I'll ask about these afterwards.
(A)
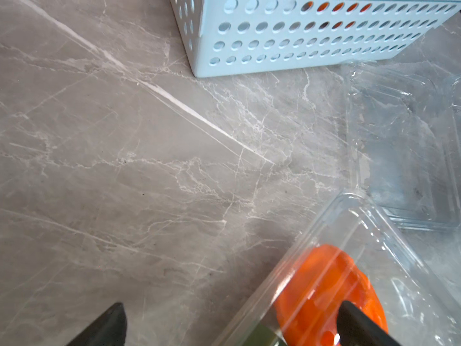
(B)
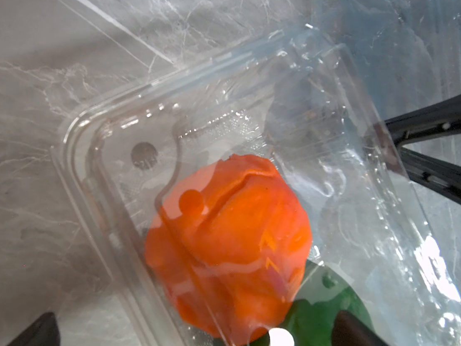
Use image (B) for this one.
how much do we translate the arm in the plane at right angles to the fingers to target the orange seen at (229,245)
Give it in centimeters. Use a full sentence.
Move 1.1 centimetres right and 1.4 centimetres up to align with the orange seen at (229,245).
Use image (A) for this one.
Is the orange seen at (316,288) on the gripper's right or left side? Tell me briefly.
I'm going with right.
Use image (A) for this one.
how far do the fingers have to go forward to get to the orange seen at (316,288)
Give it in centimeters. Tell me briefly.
Something like 3.6 centimetres.
